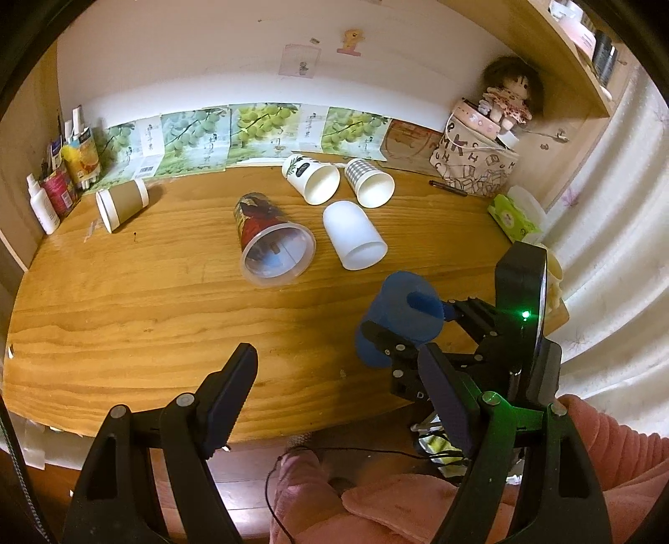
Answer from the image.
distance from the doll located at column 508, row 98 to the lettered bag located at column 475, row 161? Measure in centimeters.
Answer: That's roughly 20.7 centimeters.
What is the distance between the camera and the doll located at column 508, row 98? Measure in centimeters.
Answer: I'd say 39.7 centimeters.
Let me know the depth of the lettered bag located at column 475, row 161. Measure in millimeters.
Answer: I'd say 505 millimeters.
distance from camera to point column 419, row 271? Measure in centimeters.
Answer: Point column 419, row 271 sits about 38.4 centimeters away.
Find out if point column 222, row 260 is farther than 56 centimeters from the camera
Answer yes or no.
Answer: no
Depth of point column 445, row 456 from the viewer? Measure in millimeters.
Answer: Depth: 719 millimeters.
